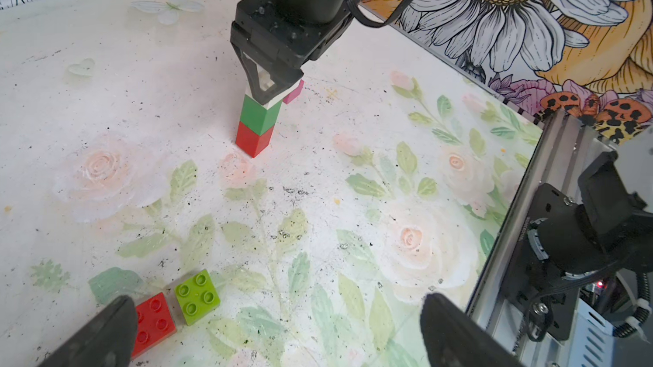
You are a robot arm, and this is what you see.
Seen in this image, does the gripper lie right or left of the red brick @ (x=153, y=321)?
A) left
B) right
B
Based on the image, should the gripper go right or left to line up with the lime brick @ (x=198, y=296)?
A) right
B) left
B
